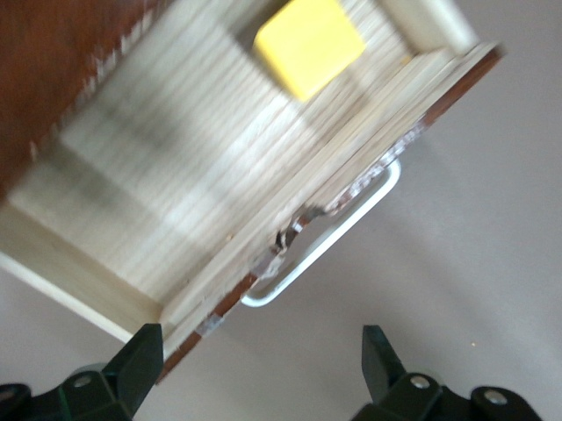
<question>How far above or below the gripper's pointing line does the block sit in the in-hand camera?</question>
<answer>16.2 cm up</answer>
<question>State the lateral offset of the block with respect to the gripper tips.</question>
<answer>2.6 cm right</answer>
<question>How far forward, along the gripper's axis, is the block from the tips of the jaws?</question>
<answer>Approximately 5.3 cm</answer>
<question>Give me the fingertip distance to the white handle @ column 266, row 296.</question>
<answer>Approximately 11.1 cm</answer>
